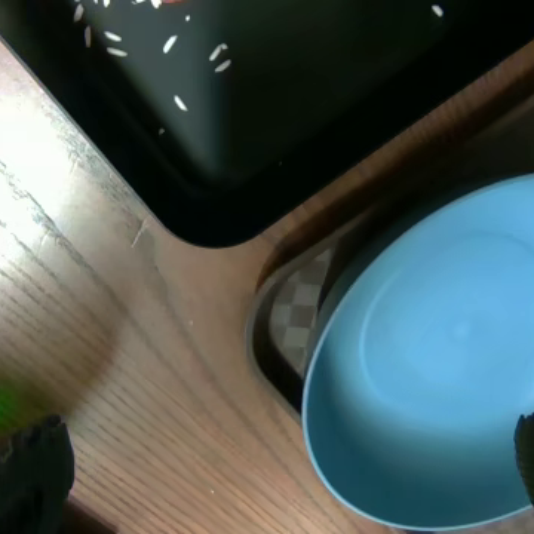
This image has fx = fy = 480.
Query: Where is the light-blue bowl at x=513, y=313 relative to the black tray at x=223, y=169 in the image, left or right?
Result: Right
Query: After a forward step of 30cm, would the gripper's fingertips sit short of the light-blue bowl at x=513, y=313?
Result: No
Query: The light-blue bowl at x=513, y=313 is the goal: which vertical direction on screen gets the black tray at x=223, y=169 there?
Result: Down
